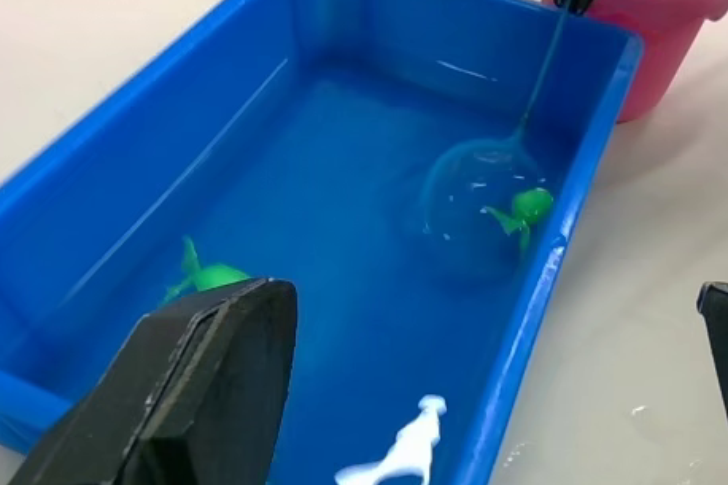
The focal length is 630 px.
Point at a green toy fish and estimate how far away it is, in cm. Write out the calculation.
Pixel: (533, 204)
Edges: (505, 229), (547, 191)
Span in pixels = √((547 - 505)² + (229 - 191)²) = 57 px
Physical span ≈ 2.9 cm
Distance from the camera = focal length · physical span / span in pixels = 630 · 2.9 / 57 = 32.1 cm
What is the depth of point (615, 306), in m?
0.306
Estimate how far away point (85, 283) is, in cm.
24.5
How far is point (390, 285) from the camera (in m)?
0.288
